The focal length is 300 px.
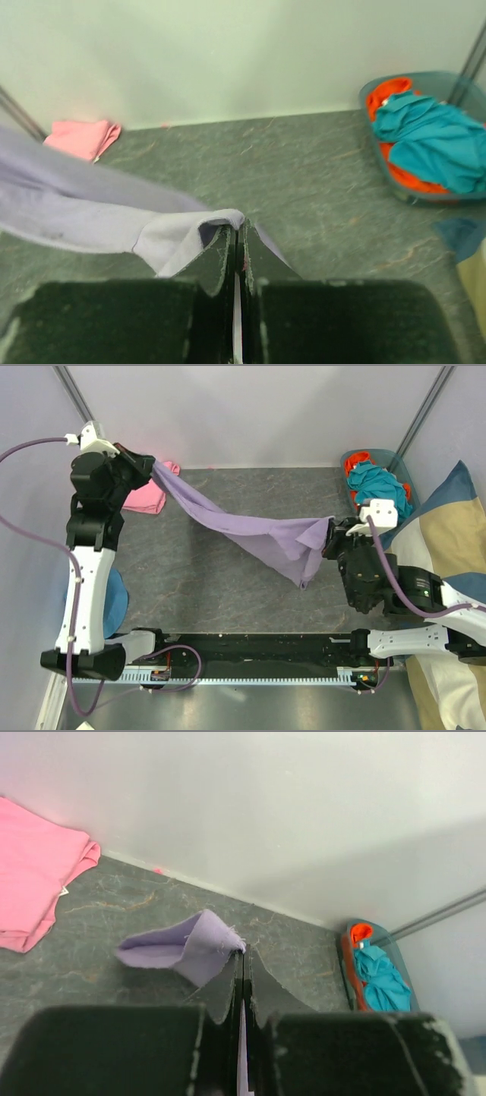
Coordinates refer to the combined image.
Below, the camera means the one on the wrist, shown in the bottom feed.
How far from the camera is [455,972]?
2.726 feet

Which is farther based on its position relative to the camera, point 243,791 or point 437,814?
point 437,814

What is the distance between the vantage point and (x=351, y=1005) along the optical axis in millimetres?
822

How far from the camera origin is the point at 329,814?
0.583 m

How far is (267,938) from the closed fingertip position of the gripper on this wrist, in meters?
0.632

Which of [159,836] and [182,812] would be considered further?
[159,836]

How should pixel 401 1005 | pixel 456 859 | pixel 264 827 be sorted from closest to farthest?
pixel 264 827 → pixel 456 859 → pixel 401 1005

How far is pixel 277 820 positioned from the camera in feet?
1.942

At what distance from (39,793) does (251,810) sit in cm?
37.6

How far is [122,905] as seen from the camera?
23.48 inches

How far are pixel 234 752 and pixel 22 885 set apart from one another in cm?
40.9

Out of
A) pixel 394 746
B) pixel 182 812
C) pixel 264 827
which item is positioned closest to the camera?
pixel 394 746

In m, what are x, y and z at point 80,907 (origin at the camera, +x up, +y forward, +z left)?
(0.014, 0.548, 0.310)

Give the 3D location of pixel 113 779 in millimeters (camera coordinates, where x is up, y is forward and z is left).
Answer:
(229, 501, 227)

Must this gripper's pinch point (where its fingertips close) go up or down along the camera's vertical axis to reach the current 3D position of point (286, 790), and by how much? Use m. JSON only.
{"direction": "up", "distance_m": 0.244}

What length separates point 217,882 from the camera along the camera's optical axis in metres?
0.745

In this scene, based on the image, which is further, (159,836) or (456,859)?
(456,859)

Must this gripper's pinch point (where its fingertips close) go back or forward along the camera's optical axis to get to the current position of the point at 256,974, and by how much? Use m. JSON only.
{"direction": "back", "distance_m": 0.047}

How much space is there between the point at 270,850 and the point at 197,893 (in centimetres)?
20.2

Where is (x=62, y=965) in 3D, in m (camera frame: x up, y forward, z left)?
(-0.083, 0.489, 0.306)

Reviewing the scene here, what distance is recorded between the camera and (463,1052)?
674 mm

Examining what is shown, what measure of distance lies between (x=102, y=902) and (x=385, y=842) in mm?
609

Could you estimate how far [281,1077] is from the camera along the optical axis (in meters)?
0.030

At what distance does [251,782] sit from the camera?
0.517 meters

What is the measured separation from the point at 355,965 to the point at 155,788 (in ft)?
2.161

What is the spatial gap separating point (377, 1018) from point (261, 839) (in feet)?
2.046

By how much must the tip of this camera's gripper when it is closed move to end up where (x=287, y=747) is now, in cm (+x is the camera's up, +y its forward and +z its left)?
(28.4, 31.8, -6.5)
